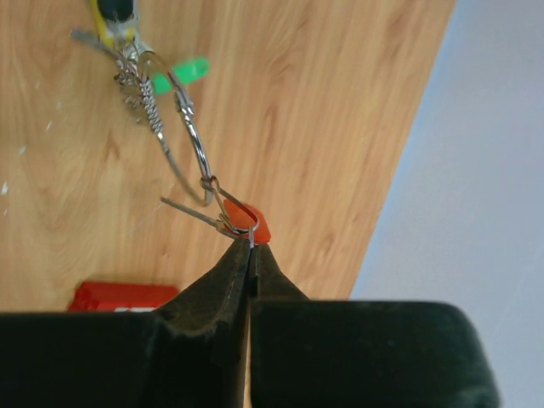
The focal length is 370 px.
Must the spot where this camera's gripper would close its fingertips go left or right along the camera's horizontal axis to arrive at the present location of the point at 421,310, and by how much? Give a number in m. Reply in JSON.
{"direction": "right", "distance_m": 0.022}

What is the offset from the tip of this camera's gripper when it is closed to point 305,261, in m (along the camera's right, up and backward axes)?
(0.057, -0.066, -0.385)

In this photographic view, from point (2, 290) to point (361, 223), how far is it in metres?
0.509

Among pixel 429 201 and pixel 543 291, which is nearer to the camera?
pixel 543 291

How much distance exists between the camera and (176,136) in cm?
29.3

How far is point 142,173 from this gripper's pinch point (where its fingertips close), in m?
0.168

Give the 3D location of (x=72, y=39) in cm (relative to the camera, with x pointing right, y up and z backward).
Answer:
(-11.9, 9.8, -21.4)

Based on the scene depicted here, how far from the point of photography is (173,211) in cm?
32.1

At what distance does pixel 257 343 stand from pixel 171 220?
0.304m

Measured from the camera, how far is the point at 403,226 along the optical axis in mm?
643

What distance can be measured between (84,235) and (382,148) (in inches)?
17.56

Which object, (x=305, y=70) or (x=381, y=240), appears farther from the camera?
(x=381, y=240)

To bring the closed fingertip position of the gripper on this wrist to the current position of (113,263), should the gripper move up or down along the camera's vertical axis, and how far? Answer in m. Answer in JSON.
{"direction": "down", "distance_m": 0.031}

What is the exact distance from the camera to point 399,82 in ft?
1.715

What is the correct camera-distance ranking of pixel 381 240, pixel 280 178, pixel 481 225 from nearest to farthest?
pixel 280 178 < pixel 481 225 < pixel 381 240

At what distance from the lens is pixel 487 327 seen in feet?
1.875

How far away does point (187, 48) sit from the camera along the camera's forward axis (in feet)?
0.884

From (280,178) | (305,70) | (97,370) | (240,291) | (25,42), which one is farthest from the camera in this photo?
(280,178)

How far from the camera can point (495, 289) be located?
560 mm

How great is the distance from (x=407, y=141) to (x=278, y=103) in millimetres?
343

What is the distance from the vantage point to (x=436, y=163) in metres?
0.600

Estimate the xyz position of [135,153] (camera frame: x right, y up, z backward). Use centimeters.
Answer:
(-10.3, 3.8, -27.3)

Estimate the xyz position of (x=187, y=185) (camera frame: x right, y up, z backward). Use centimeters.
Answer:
(-7.5, 1.6, -32.1)

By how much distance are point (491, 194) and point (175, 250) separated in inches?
18.75

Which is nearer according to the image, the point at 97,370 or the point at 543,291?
the point at 97,370

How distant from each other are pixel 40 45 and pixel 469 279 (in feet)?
2.042

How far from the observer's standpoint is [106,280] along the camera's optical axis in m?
0.299
